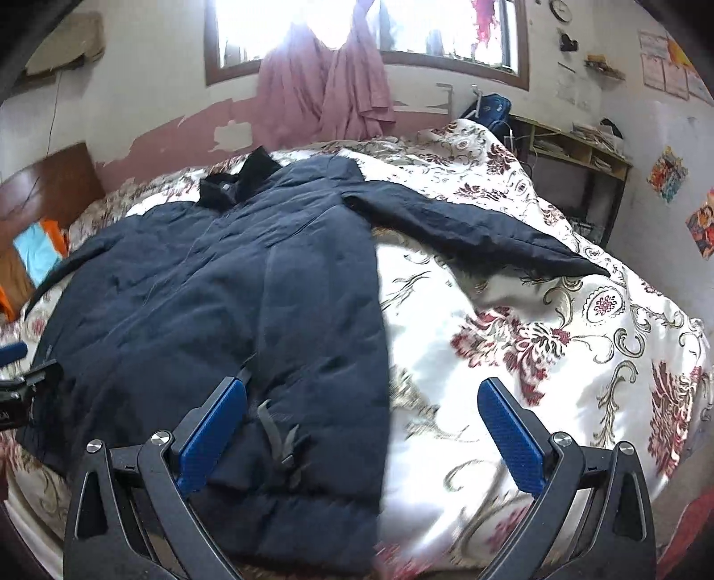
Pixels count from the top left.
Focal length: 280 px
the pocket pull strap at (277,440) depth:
0.134 m
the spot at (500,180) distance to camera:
0.797 m
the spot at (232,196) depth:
0.526 m
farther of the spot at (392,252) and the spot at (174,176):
the spot at (174,176)
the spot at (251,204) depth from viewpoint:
0.467 m
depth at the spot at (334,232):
0.296 m
